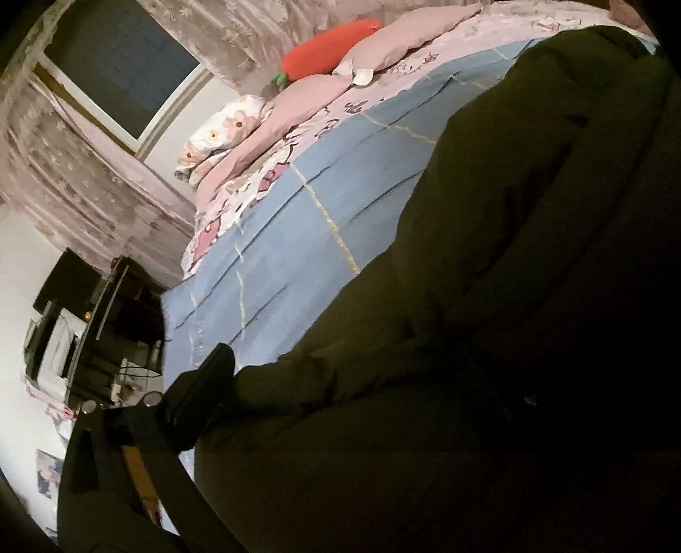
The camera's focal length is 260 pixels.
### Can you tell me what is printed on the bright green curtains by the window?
The curtains are pinkish-beige, not green, with a floral pattern.

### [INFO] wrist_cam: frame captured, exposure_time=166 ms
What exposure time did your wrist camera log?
166 ms

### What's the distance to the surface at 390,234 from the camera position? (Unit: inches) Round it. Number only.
9

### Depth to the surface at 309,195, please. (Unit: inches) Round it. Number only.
14

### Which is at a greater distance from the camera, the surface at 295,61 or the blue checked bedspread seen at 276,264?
surface at 295,61

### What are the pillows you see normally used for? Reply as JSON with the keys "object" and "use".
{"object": "pillow", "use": "supporting the head while resting or sleeping"}

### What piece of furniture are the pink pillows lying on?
They are on the bed.

